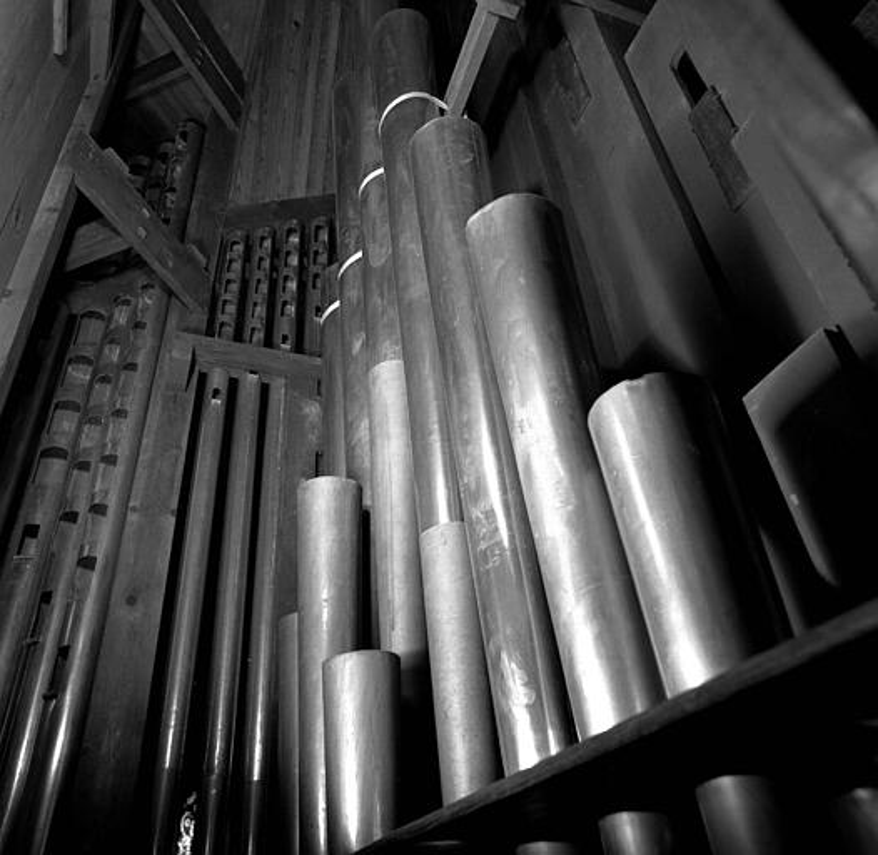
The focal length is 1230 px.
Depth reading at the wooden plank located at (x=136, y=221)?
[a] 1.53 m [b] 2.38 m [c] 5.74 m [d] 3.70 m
d
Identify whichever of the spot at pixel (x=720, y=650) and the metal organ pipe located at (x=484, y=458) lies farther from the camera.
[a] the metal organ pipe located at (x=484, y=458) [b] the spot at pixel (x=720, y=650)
a
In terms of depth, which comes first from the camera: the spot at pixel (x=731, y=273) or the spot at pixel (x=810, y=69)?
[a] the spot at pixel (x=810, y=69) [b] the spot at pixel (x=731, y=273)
a
